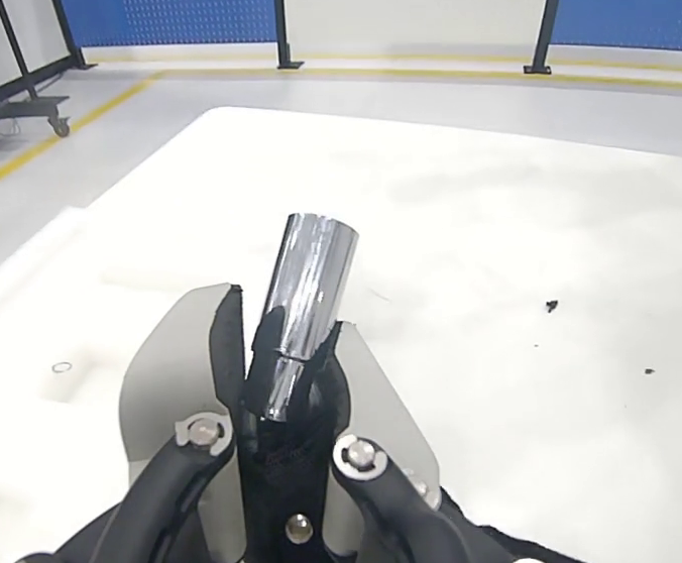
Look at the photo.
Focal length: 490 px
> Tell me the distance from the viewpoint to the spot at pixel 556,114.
about 2.40 metres
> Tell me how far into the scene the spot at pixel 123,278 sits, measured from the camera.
about 0.32 metres
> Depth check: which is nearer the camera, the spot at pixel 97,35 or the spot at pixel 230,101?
the spot at pixel 230,101
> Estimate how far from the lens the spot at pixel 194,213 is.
about 0.44 metres
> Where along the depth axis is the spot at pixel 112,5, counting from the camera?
about 3.12 metres
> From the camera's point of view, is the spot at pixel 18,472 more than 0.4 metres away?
no
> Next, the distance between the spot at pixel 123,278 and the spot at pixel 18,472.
about 0.15 metres
